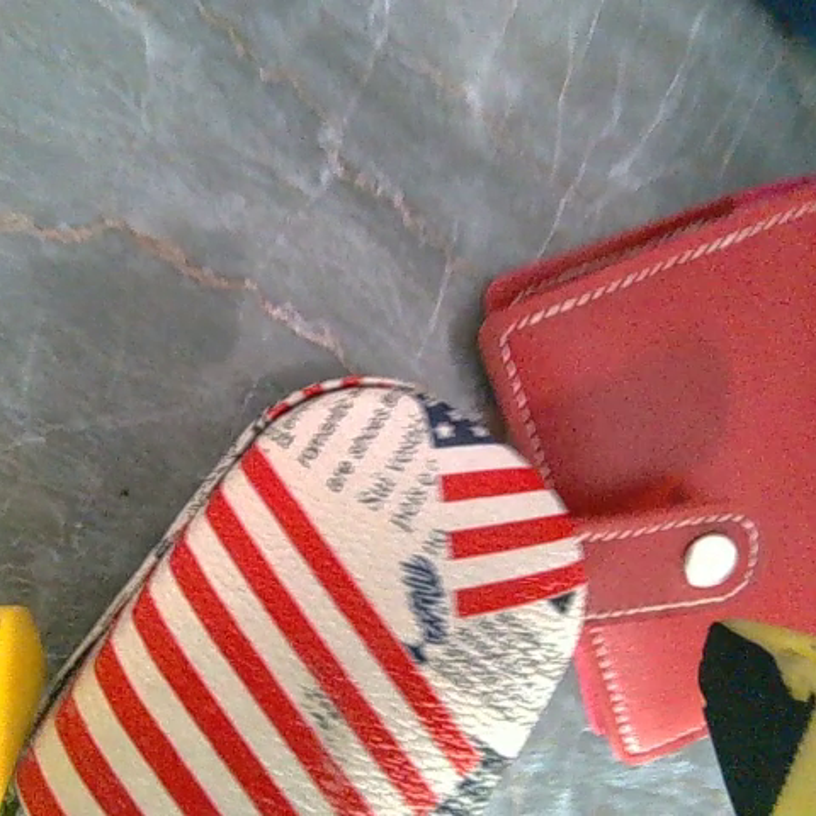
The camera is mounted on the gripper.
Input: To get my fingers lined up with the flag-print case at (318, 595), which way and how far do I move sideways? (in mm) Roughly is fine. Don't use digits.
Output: Seven millimetres to the left
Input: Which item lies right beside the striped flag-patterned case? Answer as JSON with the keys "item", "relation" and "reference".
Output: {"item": "red wallet-like item with a snap strap", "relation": "next to", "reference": "striped flag-patterned case"}
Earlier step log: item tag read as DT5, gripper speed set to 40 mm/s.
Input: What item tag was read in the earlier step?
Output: DT5
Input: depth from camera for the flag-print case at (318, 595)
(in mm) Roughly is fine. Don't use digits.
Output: Ninety millimetres
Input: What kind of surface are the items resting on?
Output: Grey marble-look surface with veins
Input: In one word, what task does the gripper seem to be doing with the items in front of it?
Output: Grasping
